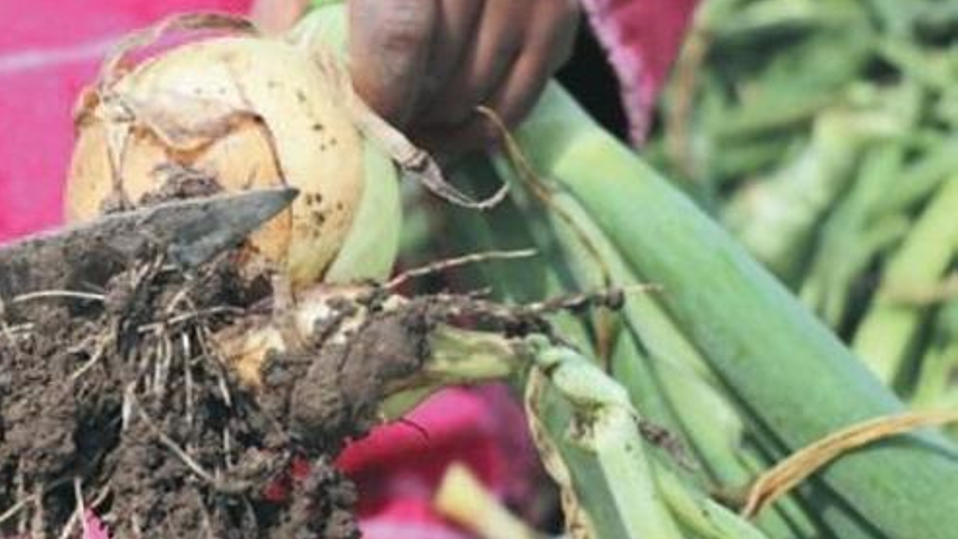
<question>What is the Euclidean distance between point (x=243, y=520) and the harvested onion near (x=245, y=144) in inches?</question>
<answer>About 3.5 inches.</answer>
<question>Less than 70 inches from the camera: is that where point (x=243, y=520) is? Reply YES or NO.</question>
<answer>YES.</answer>
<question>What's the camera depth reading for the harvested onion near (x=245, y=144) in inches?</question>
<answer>About 36.0 inches.</answer>
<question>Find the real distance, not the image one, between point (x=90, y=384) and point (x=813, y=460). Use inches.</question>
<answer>About 8.2 inches.</answer>
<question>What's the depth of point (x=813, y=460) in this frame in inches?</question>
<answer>About 39.0 inches.</answer>
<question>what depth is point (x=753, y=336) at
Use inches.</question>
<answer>About 40.0 inches.</answer>
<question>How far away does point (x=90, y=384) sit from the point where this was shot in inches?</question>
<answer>About 34.9 inches.</answer>
